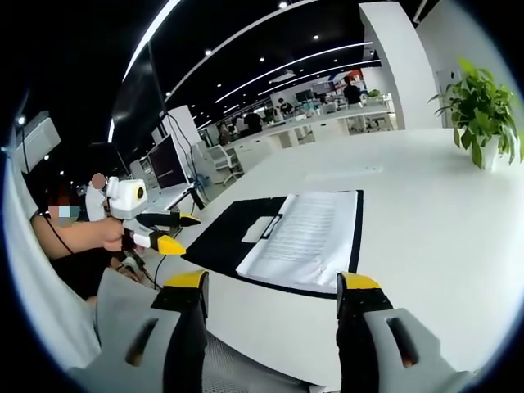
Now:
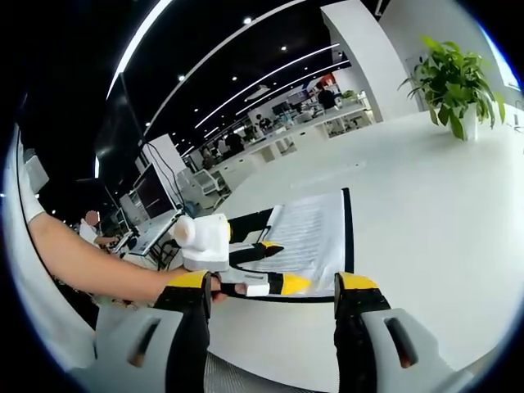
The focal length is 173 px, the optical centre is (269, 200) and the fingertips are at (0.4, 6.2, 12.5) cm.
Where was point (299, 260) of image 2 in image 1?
[305, 252]
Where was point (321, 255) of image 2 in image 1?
[327, 250]
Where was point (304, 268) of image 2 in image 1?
[309, 260]
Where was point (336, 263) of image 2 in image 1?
[341, 260]
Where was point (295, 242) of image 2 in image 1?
[303, 234]
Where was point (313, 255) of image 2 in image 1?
[320, 249]
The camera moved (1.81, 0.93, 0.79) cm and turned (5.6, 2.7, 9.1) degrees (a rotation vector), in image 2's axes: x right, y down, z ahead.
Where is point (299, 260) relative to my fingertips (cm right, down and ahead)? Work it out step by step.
In image 1: (305, 252)
Lens distortion: small
Without the rotation = (305, 252) rotated by (-5.6, -2.7, -9.1) degrees = (307, 264)
Parallax in x = 307 - 299 = 8 px, too small to triangulate
Estimated depth ≈ 29.3 cm
Right of the camera ≈ 5.4 cm
Down from the camera ≈ 10.8 cm
Offset = (right, down, depth) - fingertips = (5.4, 10.8, 29.3) - (0.4, 6.2, 12.5) = (5.0, 4.6, 16.8) cm
Is that point where the fingertips would close? no
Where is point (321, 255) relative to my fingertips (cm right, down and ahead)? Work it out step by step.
In image 1: (327, 250)
Lens distortion: small
Without the rotation = (327, 250) rotated by (-5.6, -2.7, -9.1) degrees = (328, 258)
Parallax in x = 328 - 321 = 7 px, too small to triangulate
Estimated depth ≈ 27.8 cm
Right of the camera ≈ 9.0 cm
Down from the camera ≈ 9.4 cm
Offset = (right, down, depth) - fingertips = (9.0, 9.4, 27.8) - (0.4, 6.2, 12.5) = (8.6, 3.2, 15.3) cm
Is that point where the fingertips would close? no
